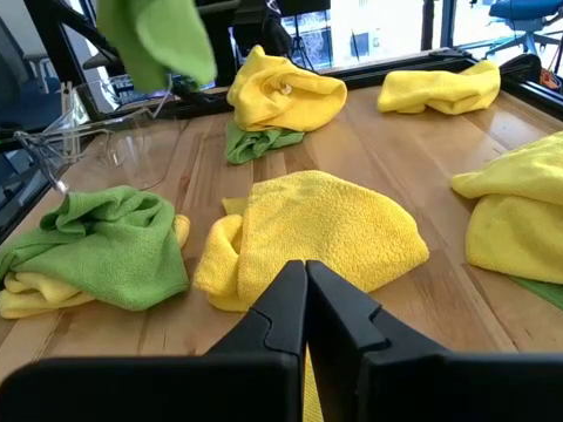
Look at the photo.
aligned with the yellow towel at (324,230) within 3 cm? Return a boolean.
False
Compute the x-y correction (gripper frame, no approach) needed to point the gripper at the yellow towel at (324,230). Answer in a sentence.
The gripper should go 2.9 cm to the right and 6.3 cm down.
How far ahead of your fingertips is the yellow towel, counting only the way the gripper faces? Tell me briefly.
17.9 cm or so.
